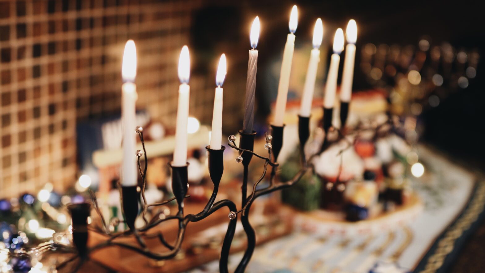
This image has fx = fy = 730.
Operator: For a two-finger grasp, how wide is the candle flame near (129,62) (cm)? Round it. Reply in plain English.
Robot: The candle flame near (129,62) measures 1 cm across.
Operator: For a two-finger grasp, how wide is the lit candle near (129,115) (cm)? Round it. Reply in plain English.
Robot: The lit candle near (129,115) measures 1 cm across.
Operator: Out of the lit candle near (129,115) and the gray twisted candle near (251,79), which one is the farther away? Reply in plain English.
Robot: Of the lit candle near (129,115) and the gray twisted candle near (251,79), the one sitting further away is the gray twisted candle.
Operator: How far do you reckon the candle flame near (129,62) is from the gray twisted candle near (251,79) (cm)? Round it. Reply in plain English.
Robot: The estimated distance from the gray twisted candle near (251,79) to the candle flame near (129,62) is 12 cm.
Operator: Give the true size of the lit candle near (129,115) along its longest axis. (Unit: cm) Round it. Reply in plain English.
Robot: The physical length of the lit candle near (129,115) comes to roughly 10 cm.
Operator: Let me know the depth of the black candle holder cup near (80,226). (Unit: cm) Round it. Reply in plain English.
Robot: The picture puts the black candle holder cup near (80,226) at a depth of 56 cm.
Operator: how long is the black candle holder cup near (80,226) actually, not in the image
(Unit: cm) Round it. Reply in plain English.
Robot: End to end, the black candle holder cup near (80,226) spans about 4 cm.
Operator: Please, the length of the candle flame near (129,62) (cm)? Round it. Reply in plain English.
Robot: Measured end to end, the candle flame near (129,62) is approximately 3 cm.
